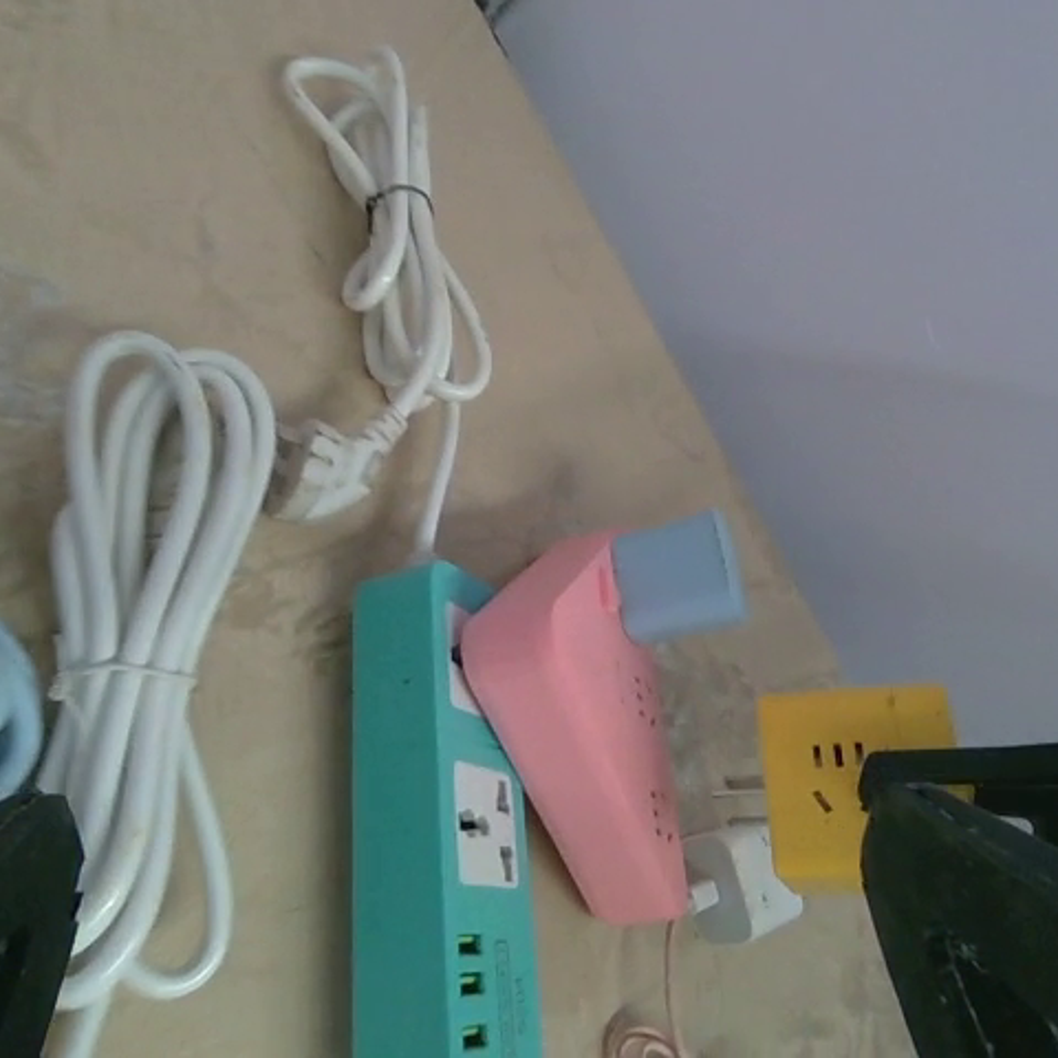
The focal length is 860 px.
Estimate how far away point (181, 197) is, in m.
0.318
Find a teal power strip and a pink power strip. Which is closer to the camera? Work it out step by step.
Teal power strip: pixel (441, 887), depth ≈ 22.8 cm
Pink power strip: pixel (558, 677), depth ≈ 25.3 cm
Compare the depths: 22.8 < 25.3
Closer: teal power strip
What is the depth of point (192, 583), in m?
0.223
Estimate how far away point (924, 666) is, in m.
0.556
